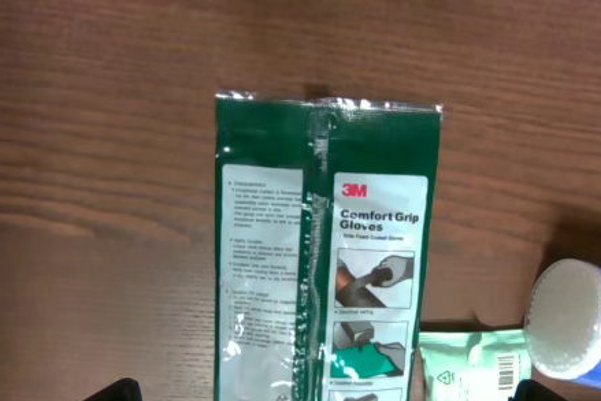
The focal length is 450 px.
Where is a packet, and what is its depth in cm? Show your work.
Location: (326, 163)
Edge pixels: (216, 291), (420, 295)
Size in pixels = √((420 - 216)² + (295 - 291)²) = 204 px
True size ≈ 13.4 cm
Depth = focal length × true size / size in pixels = 450 × 13.4 / 204 = 29.6 cm
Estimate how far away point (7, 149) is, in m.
0.270
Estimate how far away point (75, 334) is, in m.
0.295
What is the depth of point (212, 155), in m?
0.280
